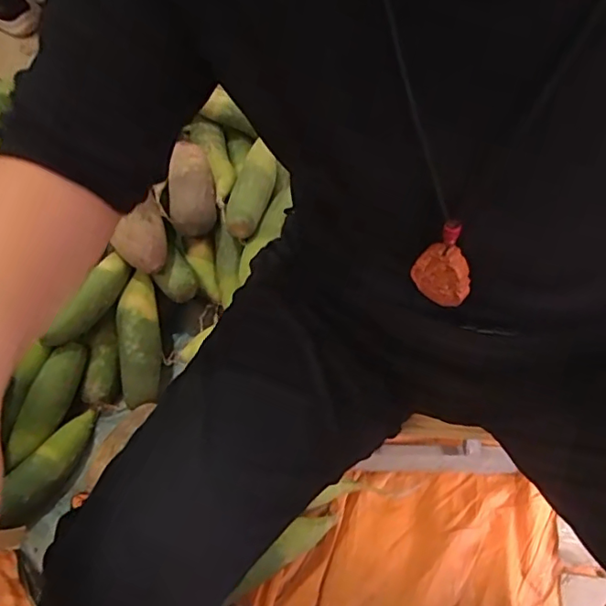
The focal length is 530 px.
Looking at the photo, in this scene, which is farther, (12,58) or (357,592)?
(12,58)

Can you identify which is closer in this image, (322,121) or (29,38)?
(322,121)

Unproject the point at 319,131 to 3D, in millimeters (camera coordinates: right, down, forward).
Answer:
(9, -91, 290)

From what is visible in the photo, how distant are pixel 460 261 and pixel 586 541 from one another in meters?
0.25

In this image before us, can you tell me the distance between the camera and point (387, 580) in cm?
62.6

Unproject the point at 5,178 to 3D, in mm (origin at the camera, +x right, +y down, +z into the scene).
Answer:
(-170, -71, 323)

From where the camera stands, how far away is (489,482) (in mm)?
673

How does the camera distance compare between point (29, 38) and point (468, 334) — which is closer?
point (468, 334)

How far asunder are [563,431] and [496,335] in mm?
110

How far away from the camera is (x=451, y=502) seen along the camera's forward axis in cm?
66.1

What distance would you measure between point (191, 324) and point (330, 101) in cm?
64.5

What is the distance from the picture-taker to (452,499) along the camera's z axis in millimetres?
664

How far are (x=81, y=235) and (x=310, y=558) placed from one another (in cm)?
50.1

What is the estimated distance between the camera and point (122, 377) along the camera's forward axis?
77.4 centimetres

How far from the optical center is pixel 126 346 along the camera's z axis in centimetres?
77.3

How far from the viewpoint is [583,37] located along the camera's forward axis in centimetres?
18.3

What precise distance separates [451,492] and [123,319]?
50.7 centimetres

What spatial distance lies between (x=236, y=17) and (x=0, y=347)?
0.648 feet

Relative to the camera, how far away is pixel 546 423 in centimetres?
40.3

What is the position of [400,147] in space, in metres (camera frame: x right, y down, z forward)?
(0.048, -0.076, 0.267)

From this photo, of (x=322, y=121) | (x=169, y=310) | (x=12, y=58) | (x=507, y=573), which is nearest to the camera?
(x=322, y=121)

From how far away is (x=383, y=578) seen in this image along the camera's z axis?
627 mm

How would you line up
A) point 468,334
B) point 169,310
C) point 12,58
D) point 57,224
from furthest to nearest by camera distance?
point 12,58
point 169,310
point 468,334
point 57,224
